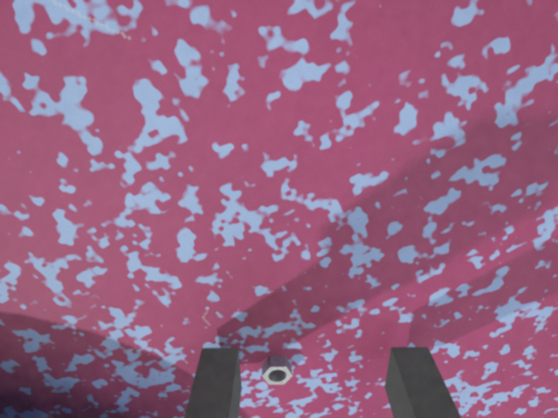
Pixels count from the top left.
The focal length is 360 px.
> Which sits further from the lens, the spot at pixel 444,375 or the spot at pixel 466,63?
Options: the spot at pixel 466,63 | the spot at pixel 444,375
the spot at pixel 444,375
> What is the distance between the camera and the nut @ 276,374?
Options: 13 centimetres | 26 centimetres | 7 centimetres
13 centimetres
> From the camera's point of view, is the spot at pixel 544,180 or the spot at pixel 248,22 farther away?
Options: the spot at pixel 248,22 | the spot at pixel 544,180
the spot at pixel 544,180
> I'd like the distance from the camera to the spot at pixel 470,363.
Options: 29 centimetres | 14 centimetres | 3 centimetres | 7 centimetres
14 centimetres
> In this picture, how far from the camera is the spot at pixel 437,185?
Options: 10 centimetres | 5 centimetres
10 centimetres
